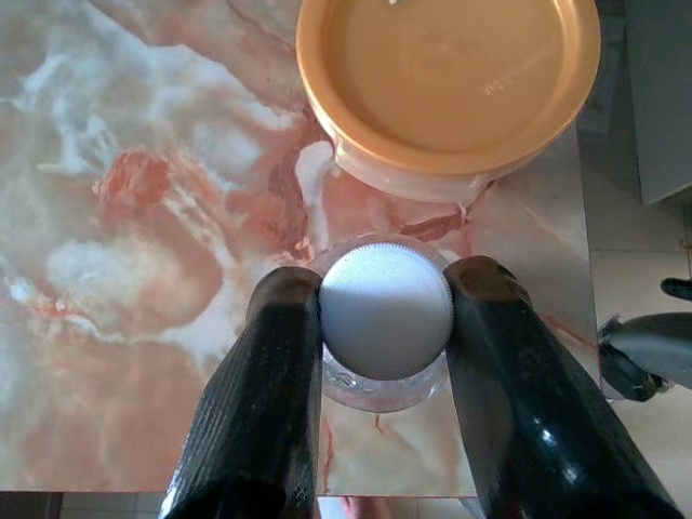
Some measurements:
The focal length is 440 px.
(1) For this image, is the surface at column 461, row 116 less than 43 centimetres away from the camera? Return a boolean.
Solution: true
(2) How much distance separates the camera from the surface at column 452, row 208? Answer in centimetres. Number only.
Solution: 22.8
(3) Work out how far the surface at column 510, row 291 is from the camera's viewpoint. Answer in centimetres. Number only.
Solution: 8.0
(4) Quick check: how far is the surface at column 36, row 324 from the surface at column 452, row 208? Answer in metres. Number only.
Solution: 0.230
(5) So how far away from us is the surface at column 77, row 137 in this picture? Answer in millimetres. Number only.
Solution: 246
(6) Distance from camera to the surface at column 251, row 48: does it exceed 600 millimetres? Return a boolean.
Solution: false
